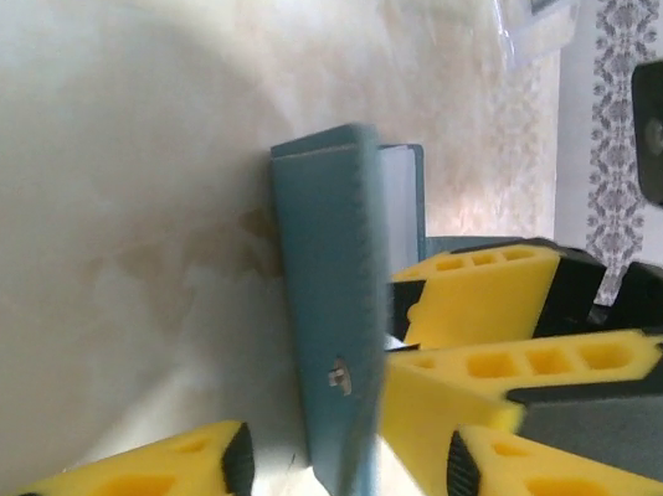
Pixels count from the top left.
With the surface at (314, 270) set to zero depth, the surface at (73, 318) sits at -0.04 m.
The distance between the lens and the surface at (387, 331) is 0.11 m.
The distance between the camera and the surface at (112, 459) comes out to 0.07 m.
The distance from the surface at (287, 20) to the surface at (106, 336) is 0.10 m.
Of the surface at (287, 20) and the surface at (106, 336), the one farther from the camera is the surface at (287, 20).
